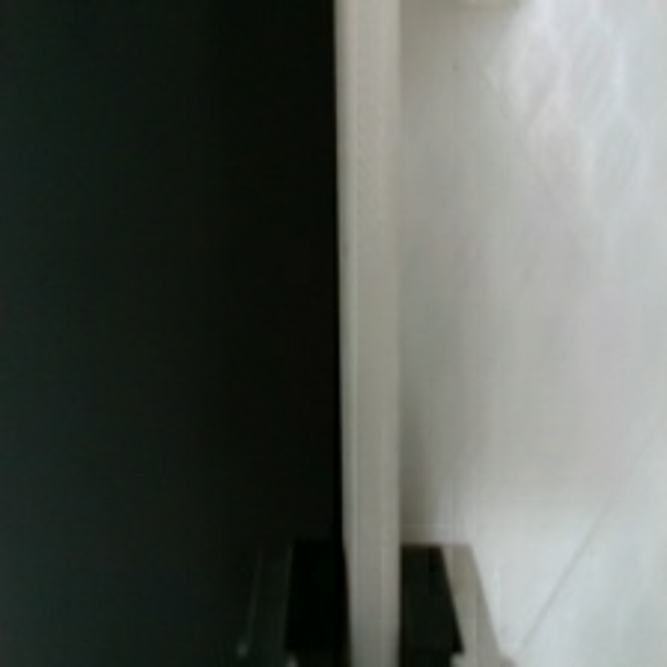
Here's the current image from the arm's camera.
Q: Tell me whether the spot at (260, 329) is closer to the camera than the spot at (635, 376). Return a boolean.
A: False
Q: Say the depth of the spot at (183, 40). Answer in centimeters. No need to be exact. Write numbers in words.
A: Ten centimetres.
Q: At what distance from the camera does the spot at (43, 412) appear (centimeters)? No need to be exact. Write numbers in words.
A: Ten centimetres.
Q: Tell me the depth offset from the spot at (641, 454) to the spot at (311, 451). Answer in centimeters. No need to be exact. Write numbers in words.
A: Two centimetres.
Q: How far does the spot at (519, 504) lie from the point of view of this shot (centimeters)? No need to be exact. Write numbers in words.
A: Eight centimetres.
